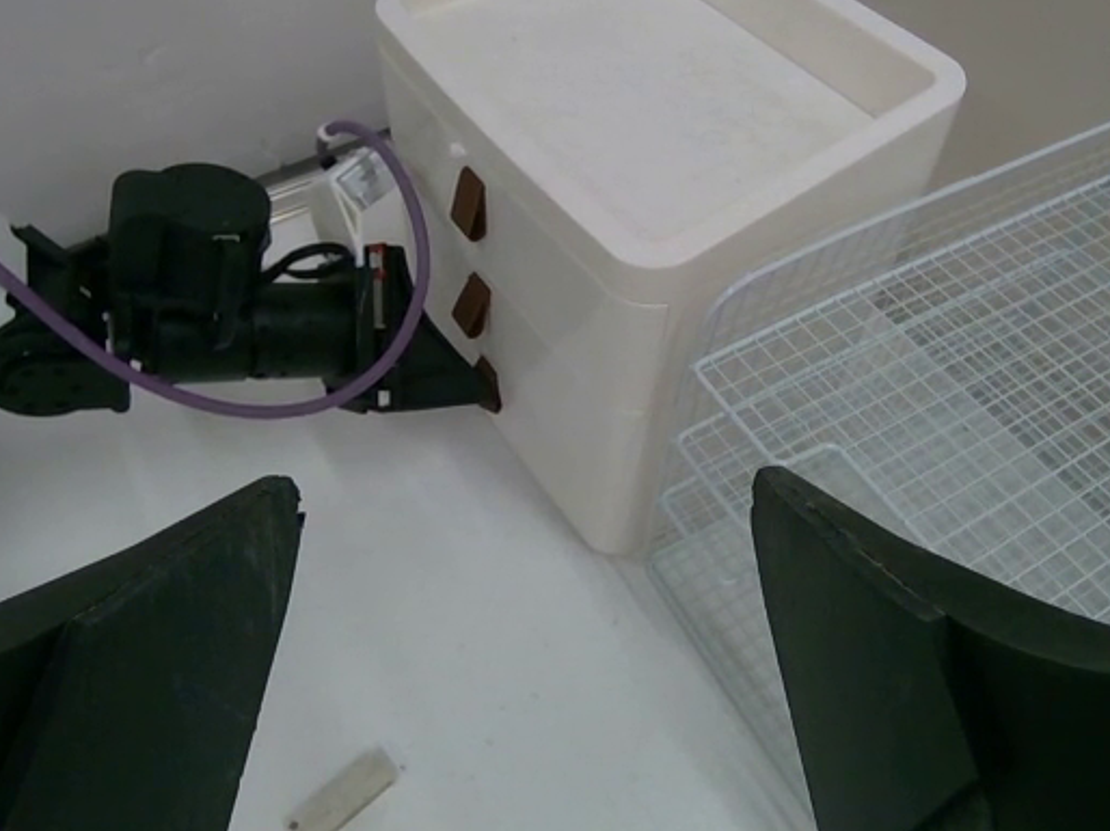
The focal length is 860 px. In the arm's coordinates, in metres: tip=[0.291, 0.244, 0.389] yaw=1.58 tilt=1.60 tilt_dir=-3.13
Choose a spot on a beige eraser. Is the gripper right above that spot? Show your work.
Beige eraser: at (370, 773)
Going straight down, the gripper lands: below the picture
Gap right in the picture ≈ -0.082 m
Gap up in the picture ≈ 0.062 m
Picture right, in the arm's axes = (cos(yaw), sin(yaw)) = (cos(1.58), sin(1.58)) = (-0.009, 1.000)
Picture up, in the arm's axes = (-sin(yaw), cos(yaw)) = (-1.000, -0.009)
Move = gap right × picture right + gap up × picture up = -0.082 × (-0.009, 1.000) + 0.062 × (-1.000, -0.009) = (-0.061, -0.083) m
Target = tip + move = (0.291, 0.244) + (-0.061, -0.083) = (0.230, 0.161) m
Distance to move = √((-0.061)² + (-0.083)²) = 0.103 m
Lined up (within 0.02 m)? 0.103 ≥ 0.02, so no
